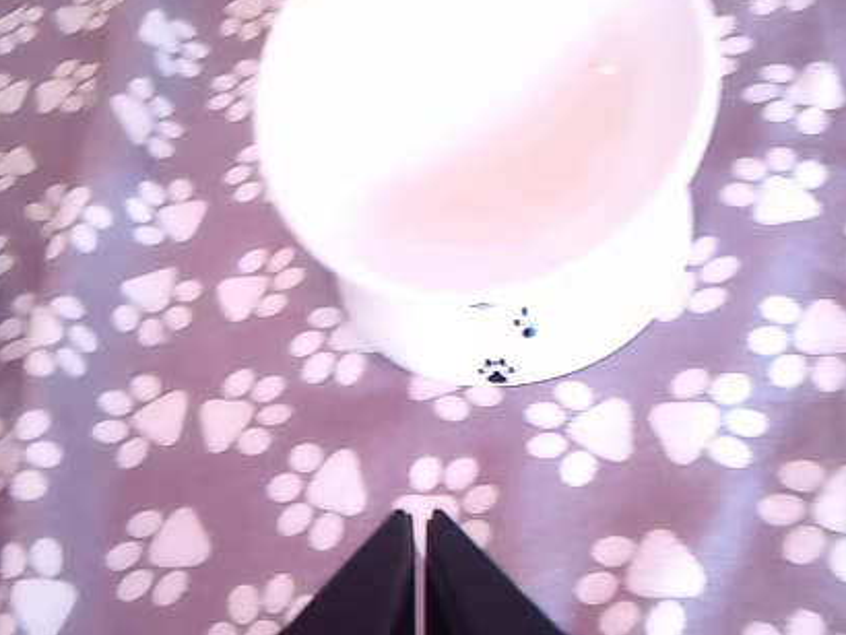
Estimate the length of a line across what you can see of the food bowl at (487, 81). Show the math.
True size ≈ 12.8 cm
Edge pixels: (259, 82), (696, 168)
Size in the image = sqrt((696 - 259)^2 + (168 - 82)^2) = 445 px
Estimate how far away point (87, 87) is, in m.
0.416
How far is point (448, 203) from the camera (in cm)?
28.4
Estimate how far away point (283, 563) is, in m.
0.278
